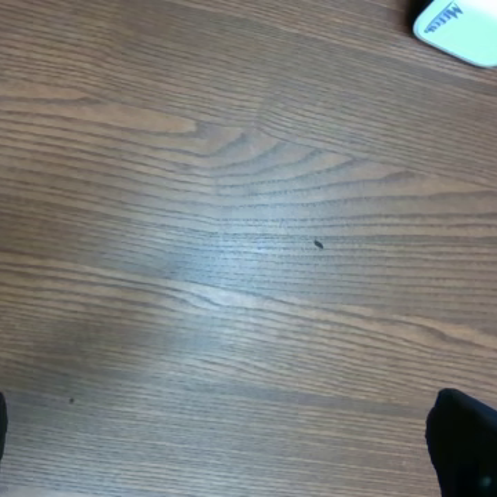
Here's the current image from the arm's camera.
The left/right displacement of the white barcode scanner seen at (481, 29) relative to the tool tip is 21 centimetres to the right.
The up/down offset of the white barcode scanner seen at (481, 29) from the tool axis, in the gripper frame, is 7 centimetres up.
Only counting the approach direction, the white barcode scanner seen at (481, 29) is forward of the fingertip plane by 31 centimetres.
